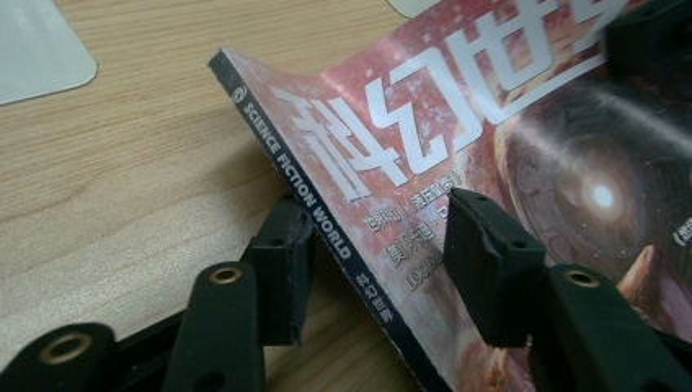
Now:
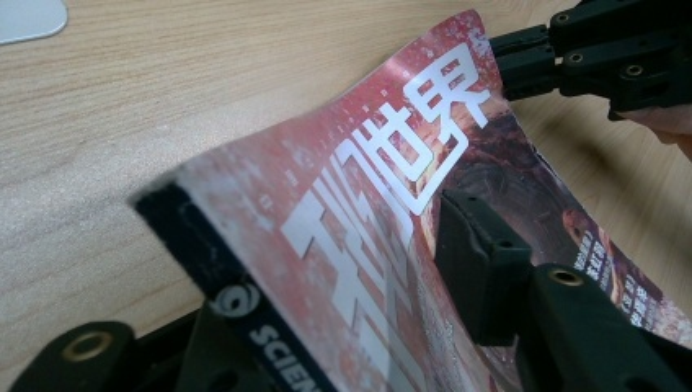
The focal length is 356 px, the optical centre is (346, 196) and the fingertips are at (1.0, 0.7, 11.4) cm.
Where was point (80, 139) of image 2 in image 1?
[96, 171]
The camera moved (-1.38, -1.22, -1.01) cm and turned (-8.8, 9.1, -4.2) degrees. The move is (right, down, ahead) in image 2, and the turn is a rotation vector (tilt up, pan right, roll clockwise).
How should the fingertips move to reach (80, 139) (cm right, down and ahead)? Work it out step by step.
Match in image 1: (96, 171)
Lens distortion: small
With the camera's turn undone = (96, 171) rotated by (8.8, -9.1, 4.2) degrees = (-4, 83)
Parallax in x = -4 − 80 = -84 px
Pixels from centre = -4 − 346 = -350 px
Depth = (focal length × move right − pixels from centre × move ahead) / parallax = (356 × (-1.38) − (-350) × (-1.01)) / (-84) = (-491.28 − 353.5) / (-84) = -844.78 / (-84) = 10.1 cm
Right of the camera = (x − centre x) × depth / focal length = (80 − 346) × 10.1 / 356 = -7.5 cm
Down from the camera = (y − centre y) × depth / focal length = (139 − 196) × 10.1 / 356 = -1.6 cm
From the fingertips = (right, down, depth) − fingertips = (-7.5, -1.6, 10.1) − (1.0, 0.7, 11.4) = (-8.5, -2.3, -1.3) cm
Would closing now pinch that exact spot? no
